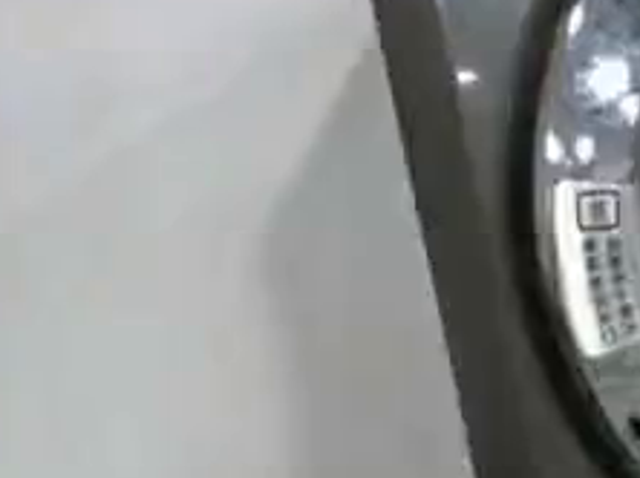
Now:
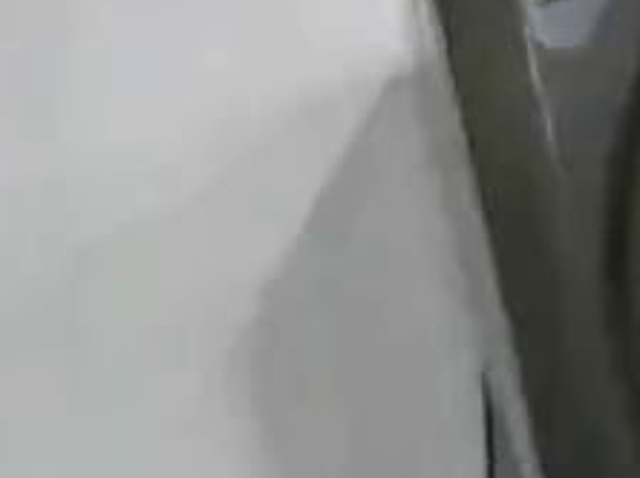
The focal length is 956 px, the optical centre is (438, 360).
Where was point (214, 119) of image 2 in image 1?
[237, 25]
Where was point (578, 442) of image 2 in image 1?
[480, 352]
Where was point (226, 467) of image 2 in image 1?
[248, 360]
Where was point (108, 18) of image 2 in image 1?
out of view
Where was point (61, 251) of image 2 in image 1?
[96, 154]
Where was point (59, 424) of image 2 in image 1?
[97, 316]
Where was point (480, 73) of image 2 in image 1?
[396, 10]
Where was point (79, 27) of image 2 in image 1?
out of view
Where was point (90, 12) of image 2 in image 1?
out of view
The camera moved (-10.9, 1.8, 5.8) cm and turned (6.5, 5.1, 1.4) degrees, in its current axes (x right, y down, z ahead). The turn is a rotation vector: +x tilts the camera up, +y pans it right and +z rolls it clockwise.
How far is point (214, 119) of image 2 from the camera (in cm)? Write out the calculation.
Match in image 1: (237, 25)
Lens distortion: small
With the camera's turn undone = (237, 25) rotated by (-6.5, -5.1, -1.4) degrees = (147, 142)
Shift in x = 147 − 214 = -67 px
Pixels from centre = 147 − 438 = -291 px
Depth = (focal length × move right − pixels from centre × move ahead) ÷ shift = (956 × (-10.9) − (-291) × 5.8) ÷ (-67) = (-10420.4 − (-1687.8)) ÷ (-67) = -8732.6 ÷ (-67) = 130.3 cm
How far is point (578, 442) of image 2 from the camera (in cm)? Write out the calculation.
Match in image 1: (480, 352)
Lens distortion: small
With the camera's turn undone = (480, 352) rotated by (-6.5, -5.1, -1.4) degrees = (396, 461)
Shift in x = 396 − 578 = -182 px
Pixels from centre = 396 − 438 = -42 px
Depth = (focal length × move right − pixels from centre × move ahead) ÷ shift = (956 × (-10.9) − (-42) × 5.8) ÷ (-182) = (-10420.4 − (-243.6)) ÷ (-182) = -10176.8 ÷ (-182) = 55.9 cm
